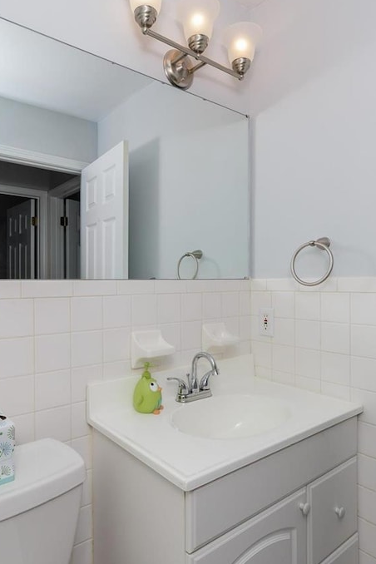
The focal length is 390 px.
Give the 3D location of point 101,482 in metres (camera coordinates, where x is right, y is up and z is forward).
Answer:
(-0.26, -0.60, 1.13)

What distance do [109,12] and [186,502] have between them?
1.44 metres

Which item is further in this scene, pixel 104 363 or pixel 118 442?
pixel 104 363

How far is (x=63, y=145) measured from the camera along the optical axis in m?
1.16

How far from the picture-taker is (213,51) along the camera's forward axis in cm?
157

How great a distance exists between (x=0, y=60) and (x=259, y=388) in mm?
1365

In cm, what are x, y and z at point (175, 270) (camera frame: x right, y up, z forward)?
(-5, 4, 143)

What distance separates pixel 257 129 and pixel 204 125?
0.26 m

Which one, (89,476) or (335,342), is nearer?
(89,476)

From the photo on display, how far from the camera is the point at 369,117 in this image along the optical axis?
1.30 meters

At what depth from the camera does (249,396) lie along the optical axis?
4.63 ft

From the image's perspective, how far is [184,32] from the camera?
55.8 inches

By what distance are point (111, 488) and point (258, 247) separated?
3.52 feet

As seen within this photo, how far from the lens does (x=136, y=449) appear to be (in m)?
0.94

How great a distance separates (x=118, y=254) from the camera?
1.27m

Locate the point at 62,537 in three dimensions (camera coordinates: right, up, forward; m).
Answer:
(-0.30, -0.60, 0.88)

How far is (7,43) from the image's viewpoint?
3.46 ft

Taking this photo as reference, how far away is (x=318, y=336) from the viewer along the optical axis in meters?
1.44

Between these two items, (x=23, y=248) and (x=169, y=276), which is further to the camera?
(x=169, y=276)

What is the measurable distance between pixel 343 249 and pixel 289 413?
59 cm

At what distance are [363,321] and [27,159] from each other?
1157 mm
